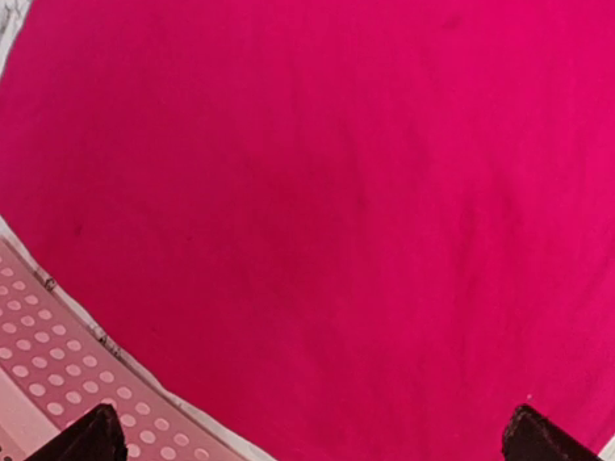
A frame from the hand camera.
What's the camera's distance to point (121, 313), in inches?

Roughly 10.4 in from the viewpoint.

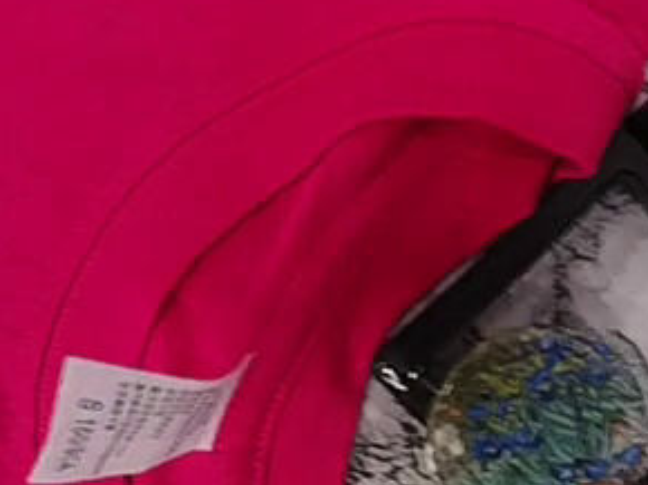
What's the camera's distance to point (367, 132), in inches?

Roughly 5.5 in from the viewpoint.

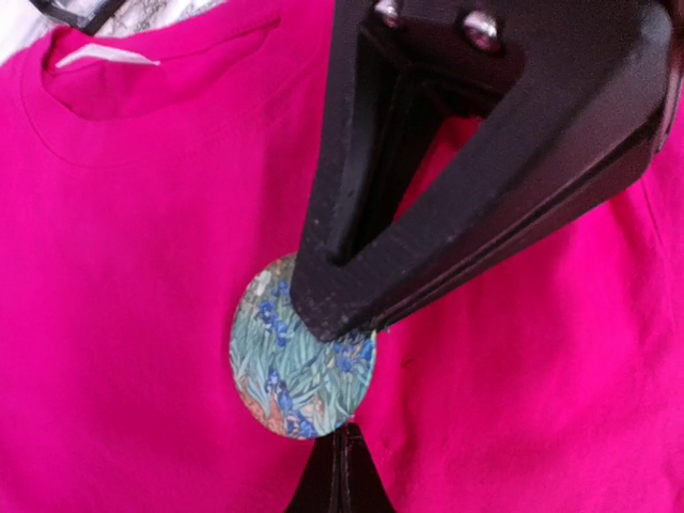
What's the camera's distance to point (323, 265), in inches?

Roughly 2.7 in from the viewpoint.

